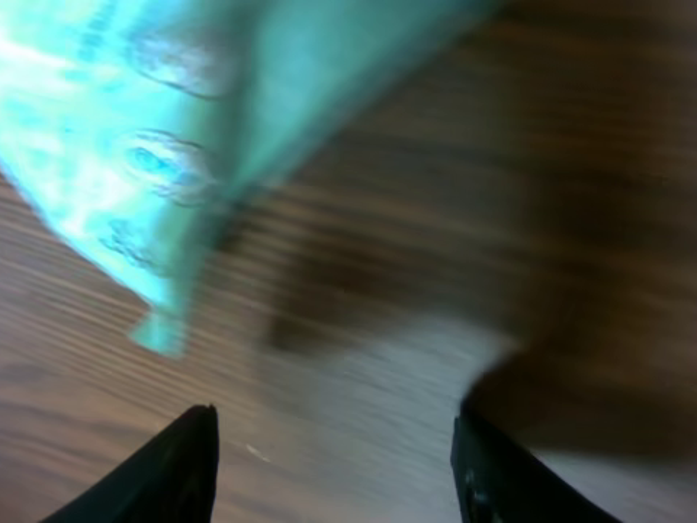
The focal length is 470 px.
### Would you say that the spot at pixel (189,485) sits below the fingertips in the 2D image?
Yes

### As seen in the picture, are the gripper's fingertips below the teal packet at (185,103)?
Yes

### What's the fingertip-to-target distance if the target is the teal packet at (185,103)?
Approx. 2.7 inches

